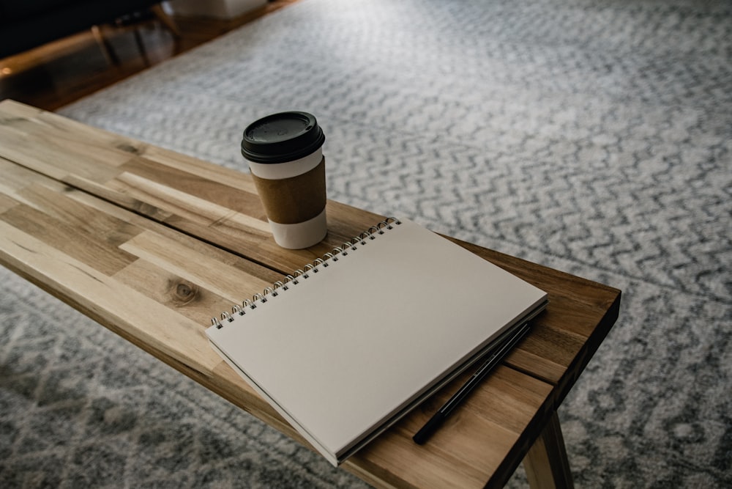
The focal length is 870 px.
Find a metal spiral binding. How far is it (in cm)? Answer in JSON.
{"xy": [304, 271], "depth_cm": 76.5}
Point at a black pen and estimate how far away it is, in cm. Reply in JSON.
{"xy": [469, 385], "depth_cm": 65.9}
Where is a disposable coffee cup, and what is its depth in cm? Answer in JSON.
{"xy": [288, 175], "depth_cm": 75.9}
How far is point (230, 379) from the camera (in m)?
0.69
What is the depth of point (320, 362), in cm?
67.2
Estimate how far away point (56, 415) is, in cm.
106.3
